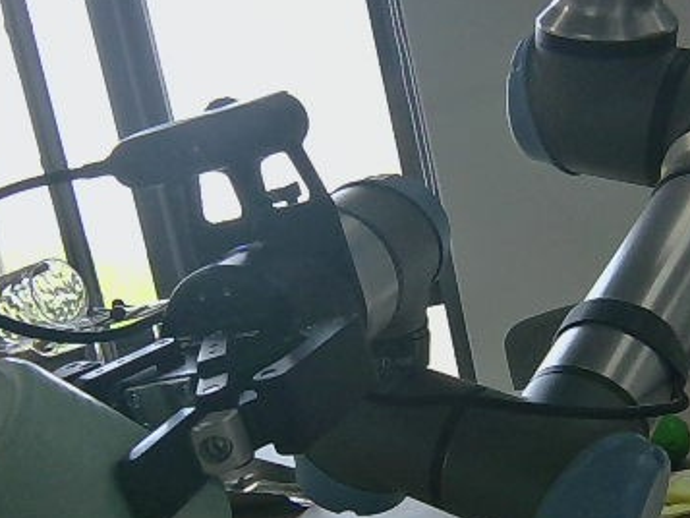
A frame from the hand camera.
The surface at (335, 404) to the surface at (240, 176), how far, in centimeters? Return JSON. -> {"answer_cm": 13.1}
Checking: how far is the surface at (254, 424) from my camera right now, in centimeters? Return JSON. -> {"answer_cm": 25.7}
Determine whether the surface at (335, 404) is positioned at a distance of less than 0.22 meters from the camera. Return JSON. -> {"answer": false}
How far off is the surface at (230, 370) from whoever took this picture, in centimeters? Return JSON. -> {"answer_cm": 28.6}
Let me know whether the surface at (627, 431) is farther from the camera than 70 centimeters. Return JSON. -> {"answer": false}
